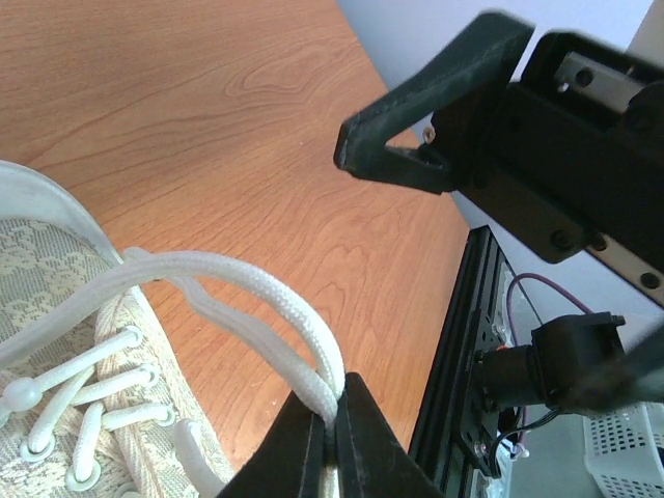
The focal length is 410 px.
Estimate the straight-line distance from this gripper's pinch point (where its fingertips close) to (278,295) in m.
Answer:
0.031

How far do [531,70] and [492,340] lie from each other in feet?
1.433

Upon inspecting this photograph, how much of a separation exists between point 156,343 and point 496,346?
0.471 m

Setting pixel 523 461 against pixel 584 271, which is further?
pixel 584 271

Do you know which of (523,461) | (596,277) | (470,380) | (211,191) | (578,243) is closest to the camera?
(578,243)

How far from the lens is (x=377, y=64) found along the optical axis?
63.8cm

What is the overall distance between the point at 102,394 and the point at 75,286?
0.043 metres

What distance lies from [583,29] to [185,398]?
0.631 m

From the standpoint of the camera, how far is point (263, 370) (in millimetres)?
255

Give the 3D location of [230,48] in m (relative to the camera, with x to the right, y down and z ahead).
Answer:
(-0.083, -0.172, 0.342)

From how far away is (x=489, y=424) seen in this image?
423 millimetres

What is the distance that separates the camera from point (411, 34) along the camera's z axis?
59.9 centimetres

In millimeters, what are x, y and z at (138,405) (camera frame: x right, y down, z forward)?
(-65, 53, 139)

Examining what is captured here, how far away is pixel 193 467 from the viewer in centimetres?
13.4

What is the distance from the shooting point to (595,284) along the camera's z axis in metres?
0.673

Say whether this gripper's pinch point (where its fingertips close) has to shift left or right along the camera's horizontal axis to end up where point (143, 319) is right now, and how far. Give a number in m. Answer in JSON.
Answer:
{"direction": "left", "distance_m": 0.074}

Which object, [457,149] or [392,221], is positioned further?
[392,221]

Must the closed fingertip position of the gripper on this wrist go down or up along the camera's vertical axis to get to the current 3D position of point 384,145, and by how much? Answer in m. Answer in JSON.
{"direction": "up", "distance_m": 0.066}

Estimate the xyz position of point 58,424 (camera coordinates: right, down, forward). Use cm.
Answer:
(-8.4, 5.4, 12.5)

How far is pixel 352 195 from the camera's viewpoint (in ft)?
1.333

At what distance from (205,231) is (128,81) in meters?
0.106

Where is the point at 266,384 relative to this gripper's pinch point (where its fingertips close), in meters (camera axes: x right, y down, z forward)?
(-0.039, 0.049, 0.157)

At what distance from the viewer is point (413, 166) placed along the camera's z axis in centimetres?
14.0

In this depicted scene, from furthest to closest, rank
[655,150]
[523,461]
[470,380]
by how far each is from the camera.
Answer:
[523,461] → [470,380] → [655,150]

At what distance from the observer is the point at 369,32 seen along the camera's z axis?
0.619 m

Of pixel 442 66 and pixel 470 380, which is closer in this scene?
pixel 442 66
